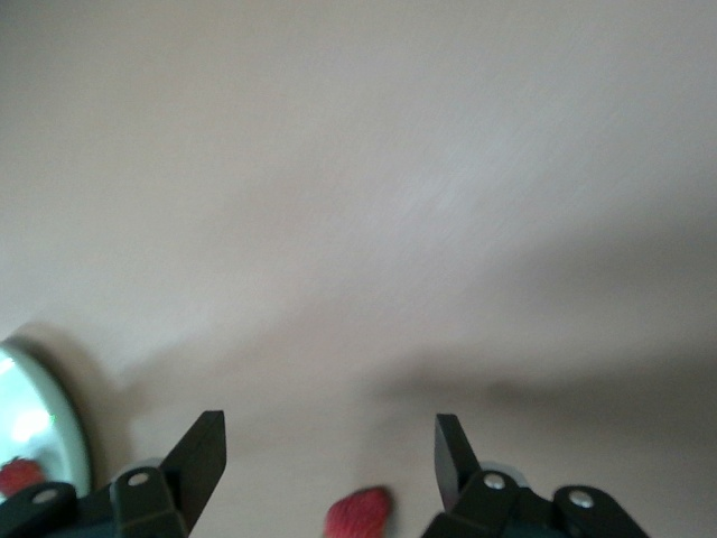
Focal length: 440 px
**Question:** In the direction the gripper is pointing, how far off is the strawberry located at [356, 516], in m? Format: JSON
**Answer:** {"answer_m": 0.059}

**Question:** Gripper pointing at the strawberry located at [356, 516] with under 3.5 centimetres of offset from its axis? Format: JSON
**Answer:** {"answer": false}

